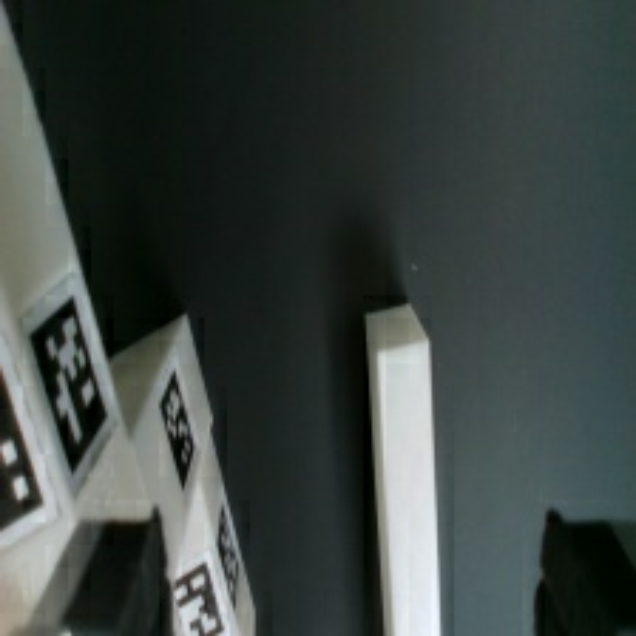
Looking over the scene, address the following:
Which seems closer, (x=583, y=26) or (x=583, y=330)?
(x=583, y=26)

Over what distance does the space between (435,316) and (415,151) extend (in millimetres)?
43

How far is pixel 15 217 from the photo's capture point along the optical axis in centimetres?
9.6

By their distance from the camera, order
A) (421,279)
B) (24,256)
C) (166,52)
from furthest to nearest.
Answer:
(421,279) > (166,52) > (24,256)

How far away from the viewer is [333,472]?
0.693 feet

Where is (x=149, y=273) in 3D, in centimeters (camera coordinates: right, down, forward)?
(-7.4, -0.9, 19.1)

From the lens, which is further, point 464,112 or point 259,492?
point 259,492

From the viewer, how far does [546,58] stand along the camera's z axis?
0.618ft

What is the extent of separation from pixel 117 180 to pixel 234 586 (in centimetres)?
10.9

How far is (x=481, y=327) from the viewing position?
20.5 cm

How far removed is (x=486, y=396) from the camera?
21.0 centimetres

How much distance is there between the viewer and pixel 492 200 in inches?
7.72

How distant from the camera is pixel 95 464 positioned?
10.9 centimetres

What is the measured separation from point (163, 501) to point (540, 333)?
16.7 centimetres

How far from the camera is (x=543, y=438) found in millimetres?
216

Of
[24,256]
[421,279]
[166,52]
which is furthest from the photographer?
[421,279]

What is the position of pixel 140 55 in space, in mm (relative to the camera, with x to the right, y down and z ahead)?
(-72, -57, 178)

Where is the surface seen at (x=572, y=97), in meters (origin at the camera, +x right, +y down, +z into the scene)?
(0.106, -0.052, 0.192)

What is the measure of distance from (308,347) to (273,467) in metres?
0.036

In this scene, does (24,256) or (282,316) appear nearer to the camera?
(24,256)

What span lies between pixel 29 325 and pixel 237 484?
12.4cm

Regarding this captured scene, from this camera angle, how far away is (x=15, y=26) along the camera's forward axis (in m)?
0.172

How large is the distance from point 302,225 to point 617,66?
0.139m
